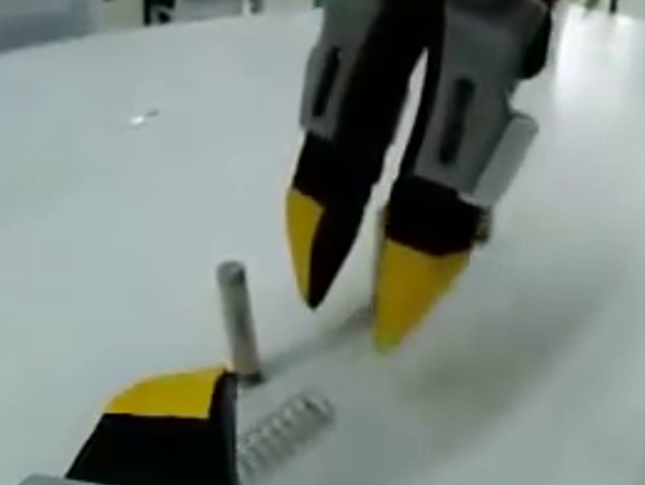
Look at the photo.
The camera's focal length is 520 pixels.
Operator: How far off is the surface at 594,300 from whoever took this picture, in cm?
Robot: 26.7 centimeters
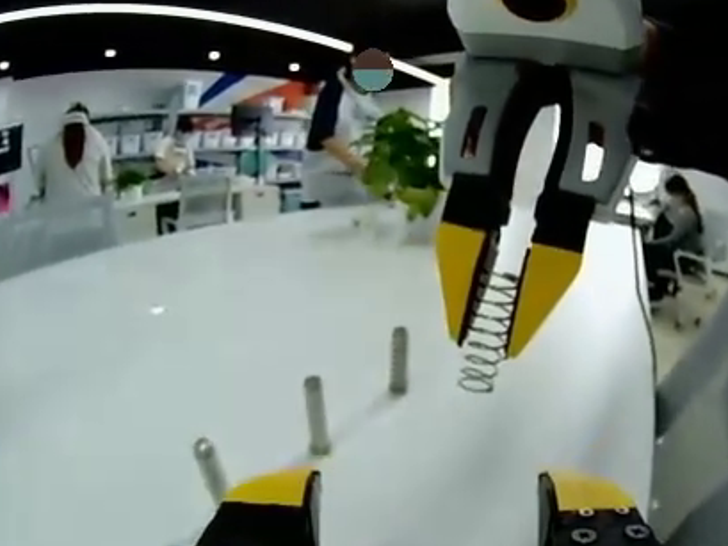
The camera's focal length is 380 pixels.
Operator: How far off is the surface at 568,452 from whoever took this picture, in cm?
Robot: 22.1 centimeters
